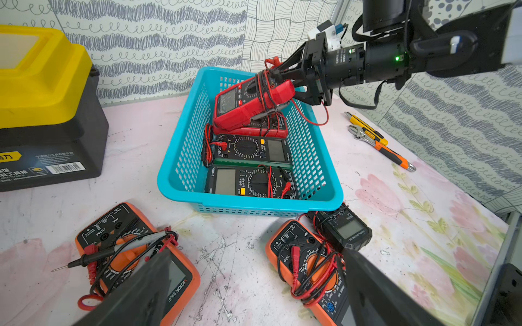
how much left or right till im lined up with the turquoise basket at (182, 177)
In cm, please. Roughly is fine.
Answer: 12 cm left.
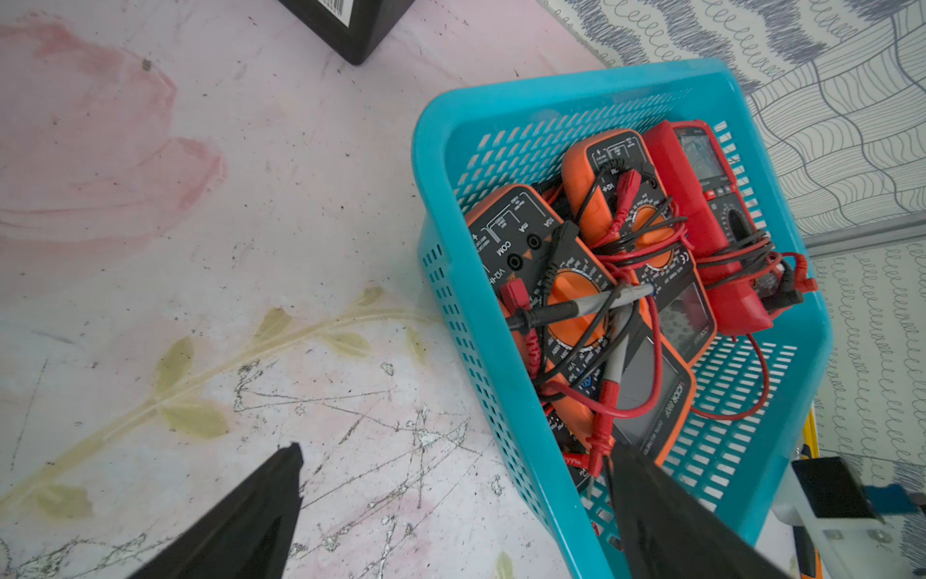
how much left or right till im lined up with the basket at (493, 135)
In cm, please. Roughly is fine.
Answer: 2 cm right.
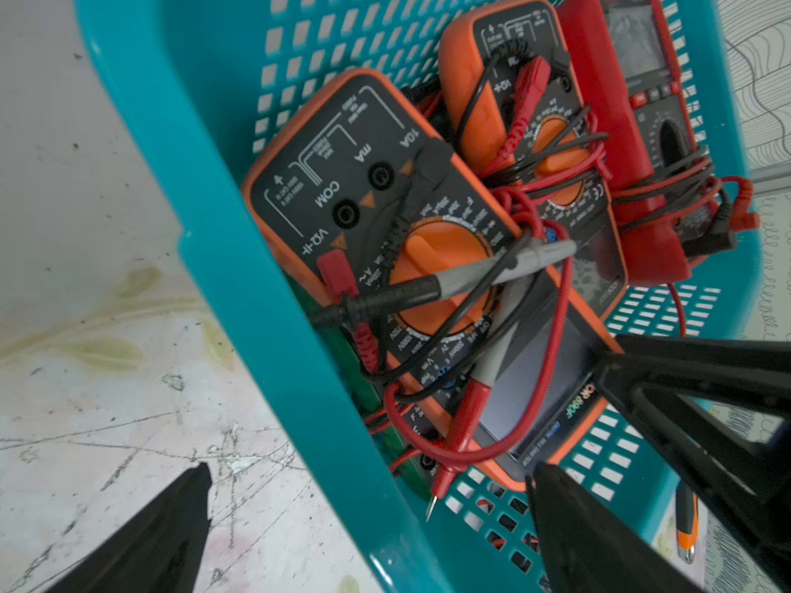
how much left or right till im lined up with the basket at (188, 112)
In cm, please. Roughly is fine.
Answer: 4 cm left.
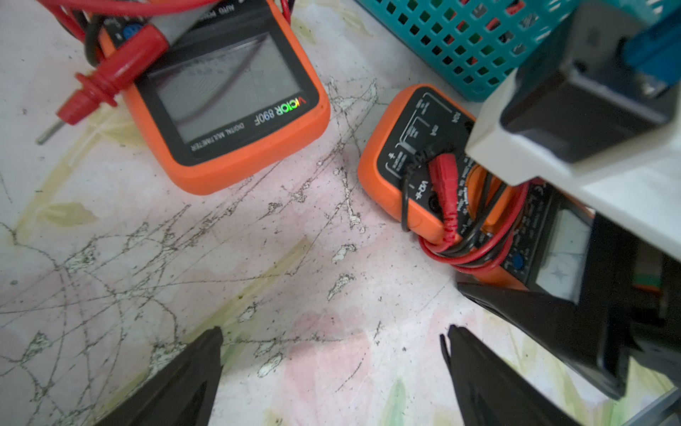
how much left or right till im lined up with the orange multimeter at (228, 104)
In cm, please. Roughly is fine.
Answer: 5 cm left.
